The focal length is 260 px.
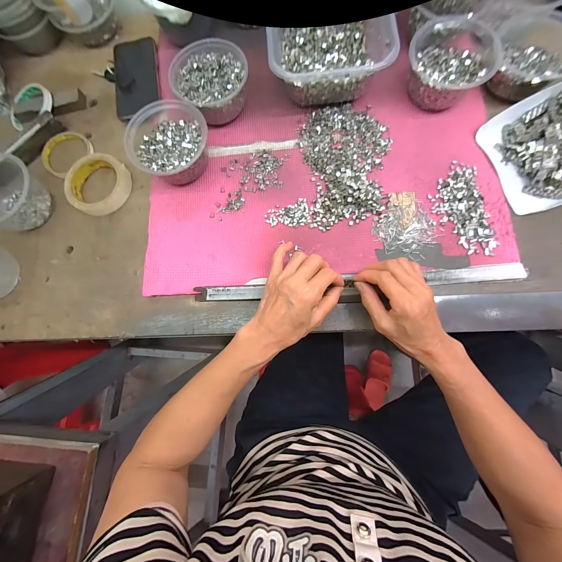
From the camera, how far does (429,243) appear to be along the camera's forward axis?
362 millimetres

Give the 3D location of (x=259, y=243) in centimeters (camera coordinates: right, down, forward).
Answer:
(-3.1, -5.5, 38.1)

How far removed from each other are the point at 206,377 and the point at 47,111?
0.518m

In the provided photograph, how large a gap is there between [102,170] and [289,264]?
1.258ft

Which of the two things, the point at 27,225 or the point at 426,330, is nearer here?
the point at 426,330

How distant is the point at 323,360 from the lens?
0.594m

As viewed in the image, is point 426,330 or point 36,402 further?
point 36,402

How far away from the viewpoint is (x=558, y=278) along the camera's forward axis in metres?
0.348

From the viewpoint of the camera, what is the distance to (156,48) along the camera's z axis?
0.466m

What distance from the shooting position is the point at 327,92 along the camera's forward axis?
0.382m

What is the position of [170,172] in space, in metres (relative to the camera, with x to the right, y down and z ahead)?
(-0.155, -0.152, 0.363)

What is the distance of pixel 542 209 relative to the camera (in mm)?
362

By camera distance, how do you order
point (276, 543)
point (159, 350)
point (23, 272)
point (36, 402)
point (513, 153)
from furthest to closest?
1. point (159, 350)
2. point (36, 402)
3. point (23, 272)
4. point (513, 153)
5. point (276, 543)

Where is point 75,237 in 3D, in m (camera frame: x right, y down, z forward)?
(-0.331, -0.069, 0.416)

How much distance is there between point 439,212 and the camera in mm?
368

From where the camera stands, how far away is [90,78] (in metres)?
0.470

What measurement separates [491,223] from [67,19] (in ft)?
2.508

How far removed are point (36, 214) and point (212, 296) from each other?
12.89 inches

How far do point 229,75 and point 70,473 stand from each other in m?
0.643

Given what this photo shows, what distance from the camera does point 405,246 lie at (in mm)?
364

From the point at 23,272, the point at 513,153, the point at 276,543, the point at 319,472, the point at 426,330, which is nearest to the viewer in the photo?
the point at 276,543

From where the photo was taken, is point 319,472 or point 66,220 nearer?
point 319,472

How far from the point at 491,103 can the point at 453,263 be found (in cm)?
27.7
